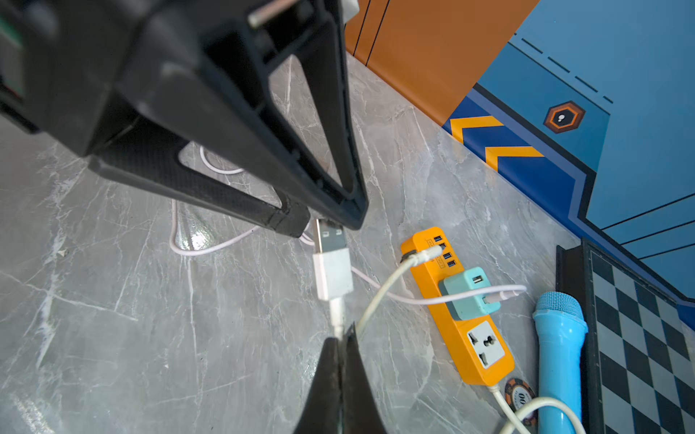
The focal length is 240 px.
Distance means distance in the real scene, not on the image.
point (324, 199) → point (538, 37) length - 44.9 centimeters
distance to point (538, 37) minus distance to point (583, 348) - 5.7 centimeters
deeper of point (485, 392) and point (324, 199) - point (485, 392)
Distance (point (583, 348), point (546, 39)) - 37.7 centimeters
shallower of point (156, 416) and point (407, 340) - point (156, 416)
point (546, 39) depth - 33.9 centimeters
